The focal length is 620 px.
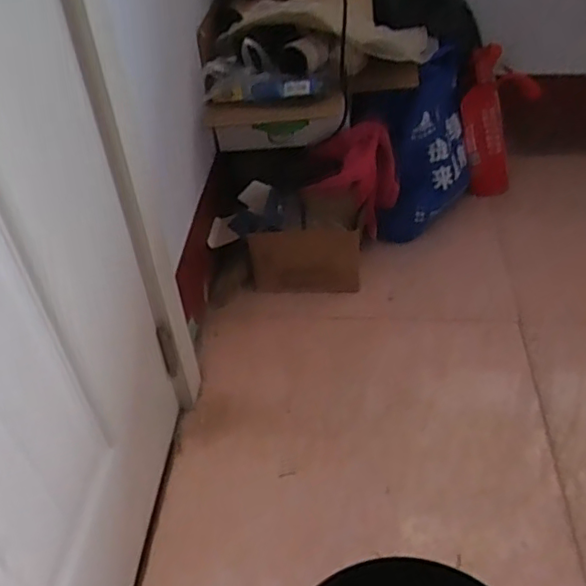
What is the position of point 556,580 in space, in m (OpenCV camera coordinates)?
(0.353, 0.385, 0.828)

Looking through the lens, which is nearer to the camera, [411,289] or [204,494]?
[204,494]

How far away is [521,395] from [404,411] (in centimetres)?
20.8

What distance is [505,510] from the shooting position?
0.924 m

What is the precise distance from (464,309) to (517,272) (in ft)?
0.450

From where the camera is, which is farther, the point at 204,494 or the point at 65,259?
the point at 204,494

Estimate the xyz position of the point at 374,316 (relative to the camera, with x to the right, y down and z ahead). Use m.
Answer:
(0.167, 0.048, 1.267)

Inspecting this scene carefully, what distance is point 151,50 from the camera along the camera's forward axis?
1.019 metres

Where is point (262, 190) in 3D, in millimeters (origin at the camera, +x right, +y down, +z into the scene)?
(-61, -205, 1239)

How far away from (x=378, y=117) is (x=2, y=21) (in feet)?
2.868

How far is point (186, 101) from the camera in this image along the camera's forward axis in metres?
1.085

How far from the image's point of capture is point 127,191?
2.486ft

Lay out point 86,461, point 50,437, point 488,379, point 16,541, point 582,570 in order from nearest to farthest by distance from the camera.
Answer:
point 16,541, point 50,437, point 86,461, point 582,570, point 488,379

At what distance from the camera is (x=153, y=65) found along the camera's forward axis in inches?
40.37

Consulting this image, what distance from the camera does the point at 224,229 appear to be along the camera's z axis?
1.210 metres

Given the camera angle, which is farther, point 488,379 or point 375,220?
point 375,220

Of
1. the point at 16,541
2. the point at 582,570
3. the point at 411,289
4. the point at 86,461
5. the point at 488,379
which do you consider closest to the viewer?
the point at 16,541

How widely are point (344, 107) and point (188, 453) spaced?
68.8 cm

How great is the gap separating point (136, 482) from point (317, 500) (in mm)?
270

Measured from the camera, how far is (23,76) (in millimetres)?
526

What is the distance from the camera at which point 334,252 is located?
1.264m

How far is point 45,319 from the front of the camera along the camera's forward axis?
1.932 ft

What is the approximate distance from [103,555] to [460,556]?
18.94 inches
